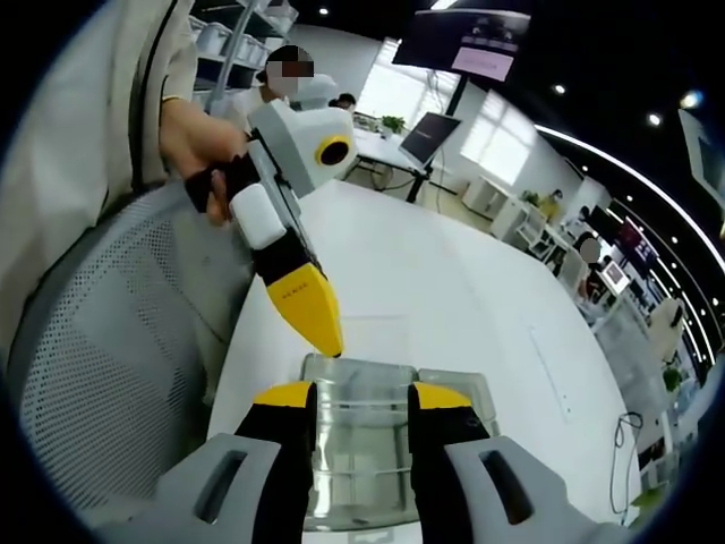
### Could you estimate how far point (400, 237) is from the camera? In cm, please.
I'd say 55.6 centimetres.

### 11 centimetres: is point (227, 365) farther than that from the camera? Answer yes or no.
yes

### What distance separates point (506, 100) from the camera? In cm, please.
About 334.9 centimetres.

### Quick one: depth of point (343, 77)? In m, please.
Estimated at 3.381 metres.

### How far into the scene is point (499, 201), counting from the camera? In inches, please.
Approximately 162.1 inches.

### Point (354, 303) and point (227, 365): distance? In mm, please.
Looks like 196 millimetres.

